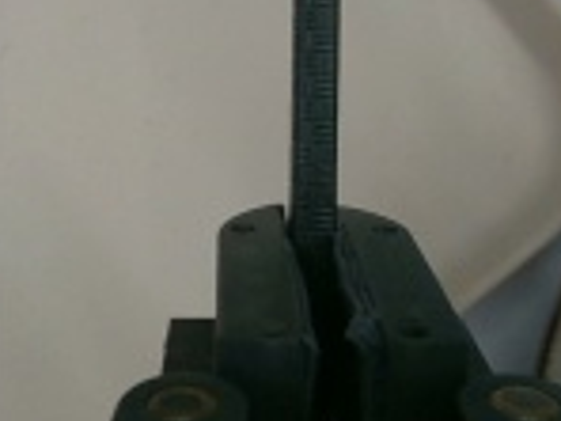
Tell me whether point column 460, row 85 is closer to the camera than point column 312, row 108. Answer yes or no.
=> No.
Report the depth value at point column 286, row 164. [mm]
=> 178
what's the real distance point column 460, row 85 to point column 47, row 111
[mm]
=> 89
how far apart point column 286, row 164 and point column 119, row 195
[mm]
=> 36
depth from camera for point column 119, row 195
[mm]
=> 176
